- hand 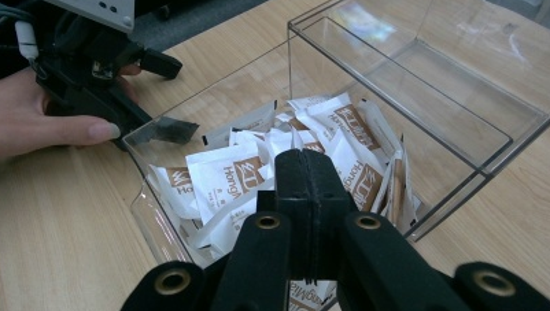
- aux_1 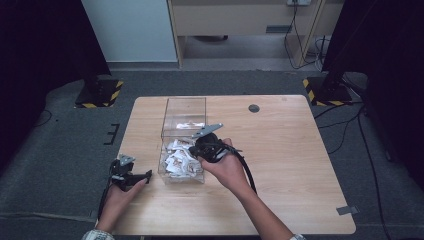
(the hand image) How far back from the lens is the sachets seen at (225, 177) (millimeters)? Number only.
198

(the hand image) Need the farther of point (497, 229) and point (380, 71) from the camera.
point (497, 229)

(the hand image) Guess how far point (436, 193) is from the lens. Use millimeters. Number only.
246

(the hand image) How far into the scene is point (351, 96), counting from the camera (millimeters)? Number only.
216

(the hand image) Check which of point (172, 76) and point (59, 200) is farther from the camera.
point (172, 76)

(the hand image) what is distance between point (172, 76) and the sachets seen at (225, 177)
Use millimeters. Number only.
195

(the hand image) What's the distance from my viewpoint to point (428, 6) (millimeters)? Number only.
310

